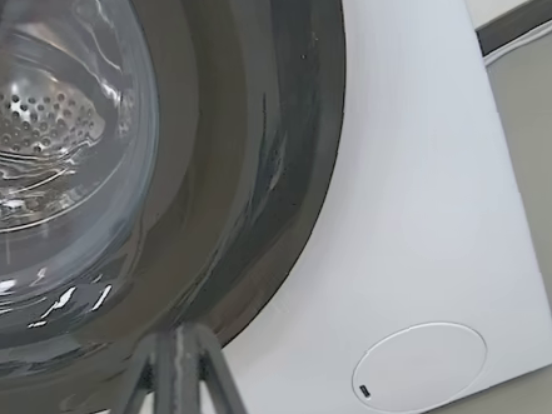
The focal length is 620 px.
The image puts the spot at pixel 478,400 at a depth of 55.4 centimetres.
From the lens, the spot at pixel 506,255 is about 43.4 centimetres away.
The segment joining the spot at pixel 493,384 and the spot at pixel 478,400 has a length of 3.4 centimetres.
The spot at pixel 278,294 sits 43.6 centimetres from the camera.
